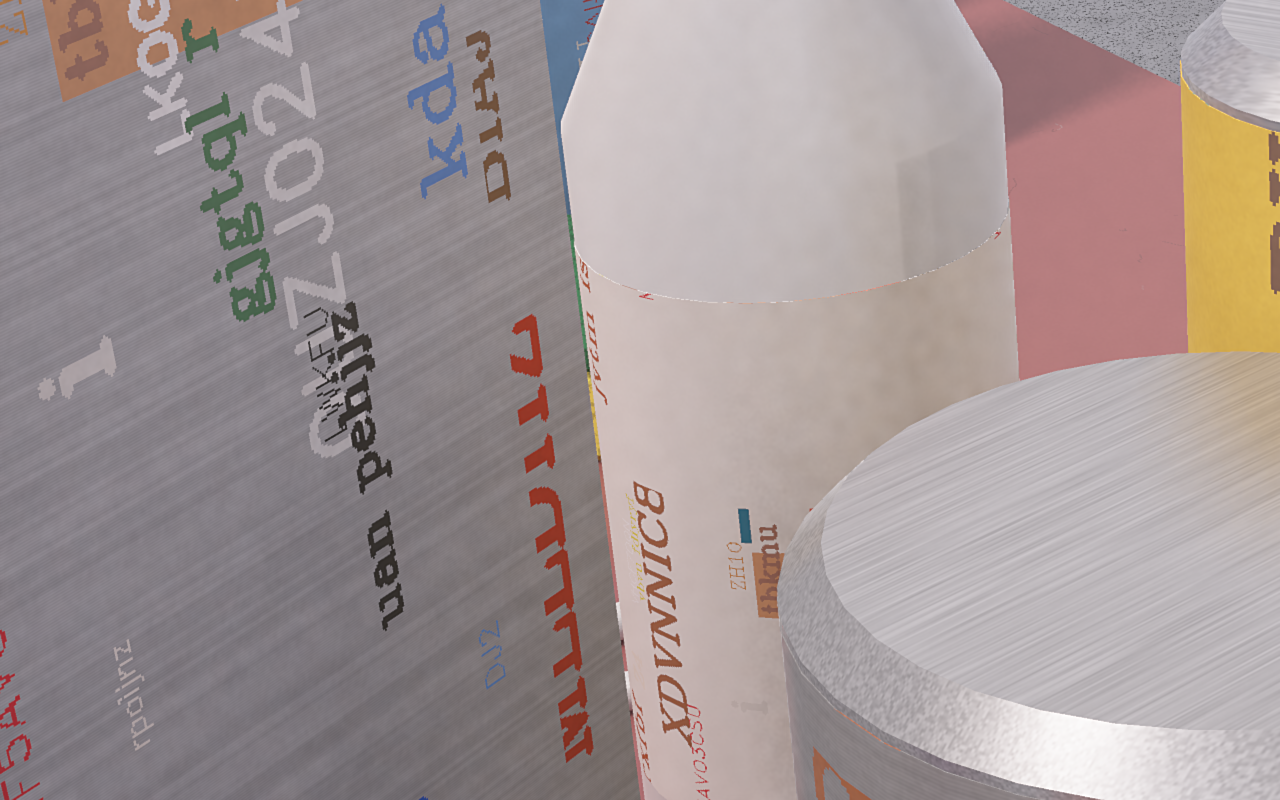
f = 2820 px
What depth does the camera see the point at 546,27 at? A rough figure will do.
22 inches

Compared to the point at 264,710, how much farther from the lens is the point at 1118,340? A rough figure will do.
11 inches

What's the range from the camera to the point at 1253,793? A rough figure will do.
8 inches

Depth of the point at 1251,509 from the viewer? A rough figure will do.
9 inches

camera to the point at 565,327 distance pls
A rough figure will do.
11 inches

